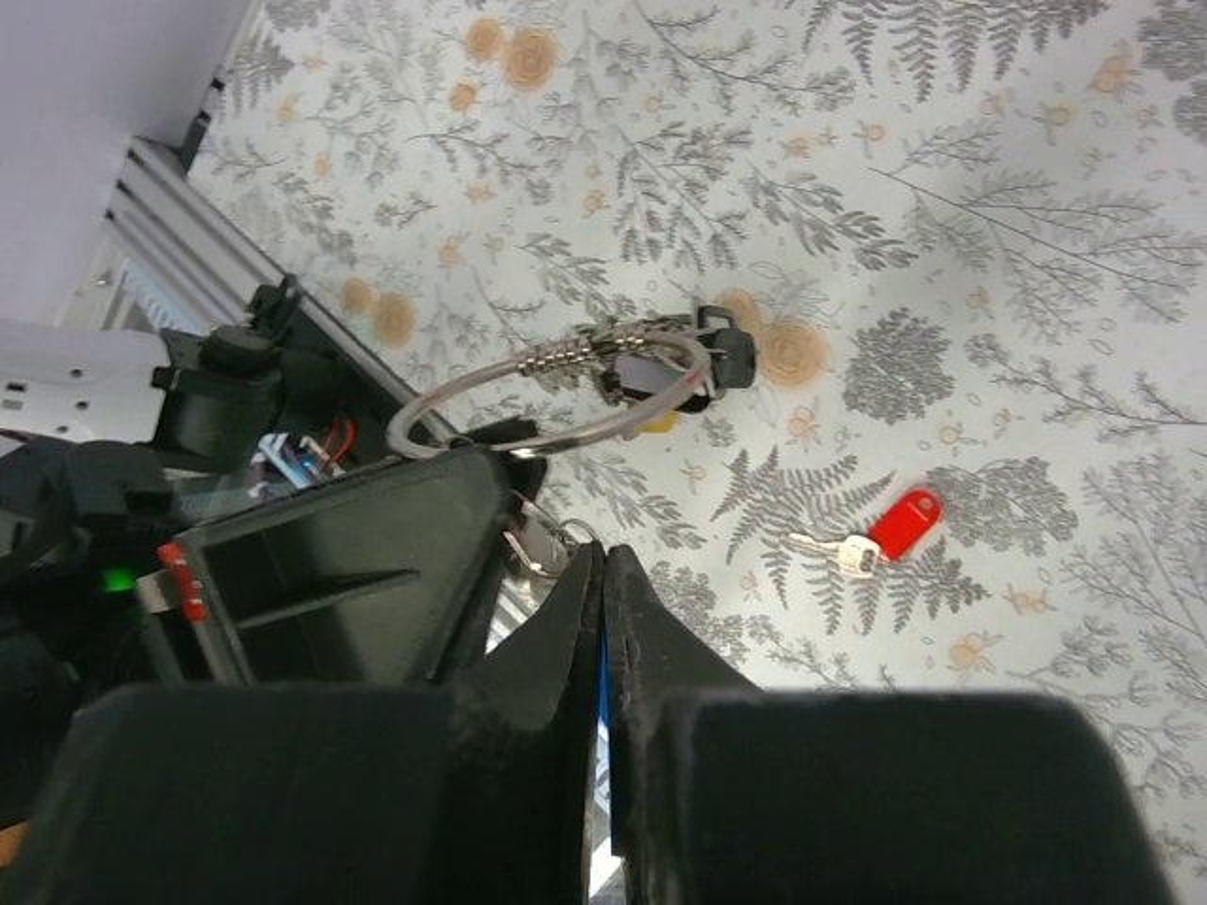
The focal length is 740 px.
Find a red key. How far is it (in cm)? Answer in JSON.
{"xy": [915, 513], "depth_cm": 40.1}
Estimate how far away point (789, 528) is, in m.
0.439
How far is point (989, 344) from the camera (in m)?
0.389
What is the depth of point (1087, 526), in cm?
37.7
